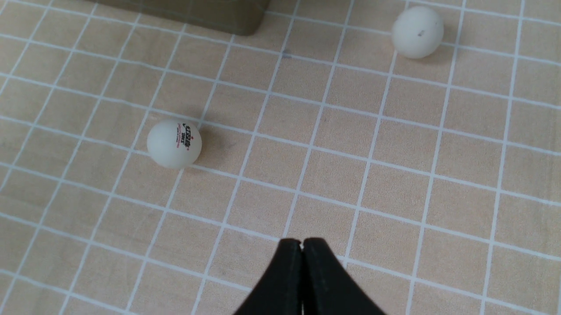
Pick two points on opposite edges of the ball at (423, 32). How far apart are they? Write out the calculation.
Real size: about 3.8 cm
Edge pixels: (392, 32), (443, 32)
Apparent size = 443 - 392 = 51 px
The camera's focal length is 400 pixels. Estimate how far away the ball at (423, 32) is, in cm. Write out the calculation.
Depth = focal length * real size / apparent size = 400 * 3.8 / 51 = 29.8 cm
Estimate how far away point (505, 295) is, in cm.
27.1
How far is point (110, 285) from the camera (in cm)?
29.6
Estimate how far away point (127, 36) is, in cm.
36.9
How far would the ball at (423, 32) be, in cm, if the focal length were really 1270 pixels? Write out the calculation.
Depth = focal length * real size / apparent size = 1270 * 3.8 / 51 = 94.6 cm
